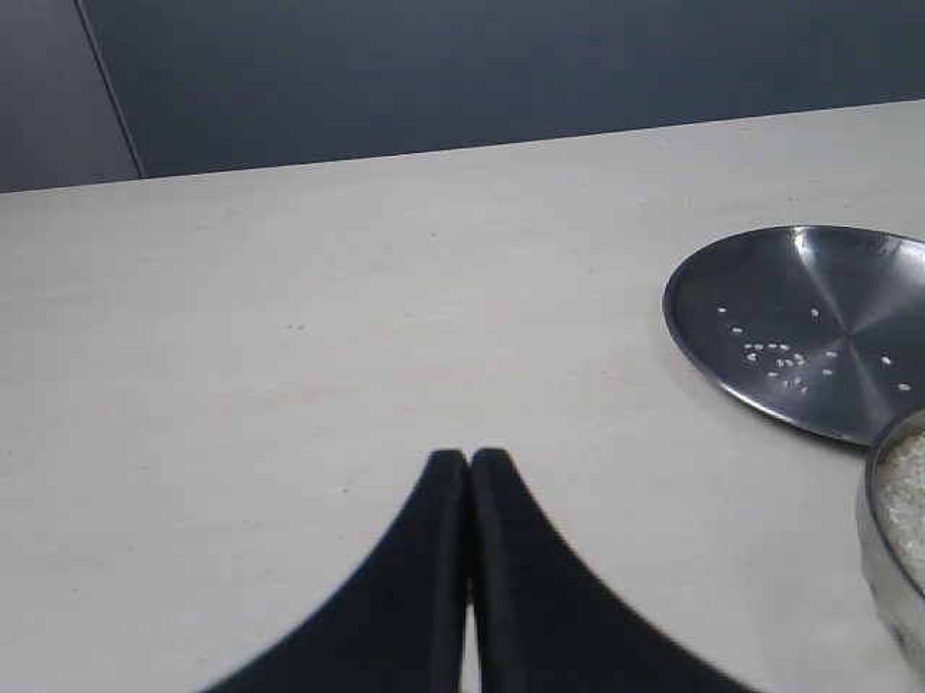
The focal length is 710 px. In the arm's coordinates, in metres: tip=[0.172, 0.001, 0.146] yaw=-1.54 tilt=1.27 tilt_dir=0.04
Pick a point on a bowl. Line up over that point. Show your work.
Bowl: pixel (898, 592)
Going straight down, the gripper lands: below the image
Error right in the image ≈ 0.134 m
Error up in the image ≈ 0.049 m
Image right, in the arm's axes = (cos(yaw), sin(yaw)) = (cos(-1.54), sin(-1.54)) = (0.031, -1.000)
Image up, in the arm's axes = (-sin(yaw), cos(yaw)) = (1.000, 0.031)
Move = error right × image right + error up × image up = 0.134 × (0.031, -1.000) + 0.049 × (1.000, 0.031) = (0.053, -0.132) m
Target = tip + move = (0.172, 0.001) + (0.053, -0.132) = (0.225, -0.131) m
Distance to move = √(0.053² + (-0.132)²) = 0.142 m
Lined up before moving (within 0.02 m)? 0.142 ≥ 0.02, so no
